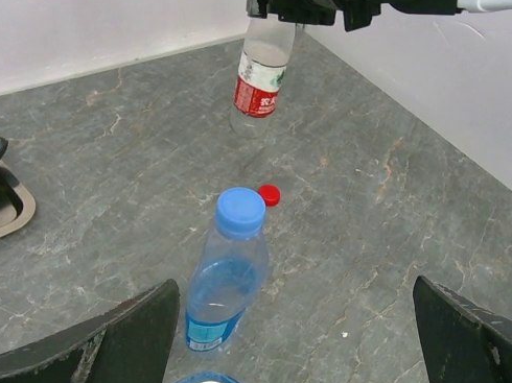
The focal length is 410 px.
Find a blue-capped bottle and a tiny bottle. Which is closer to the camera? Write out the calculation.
Blue-capped bottle: pixel (233, 268), depth ≈ 29.2 cm
Tiny bottle: pixel (270, 38), depth ≈ 51.5 cm
Comparison: 29.2 < 51.5
Closer: blue-capped bottle
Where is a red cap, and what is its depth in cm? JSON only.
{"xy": [272, 192], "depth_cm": 56.9}
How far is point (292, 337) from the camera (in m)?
0.461
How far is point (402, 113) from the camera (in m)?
0.796
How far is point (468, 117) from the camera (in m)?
0.780
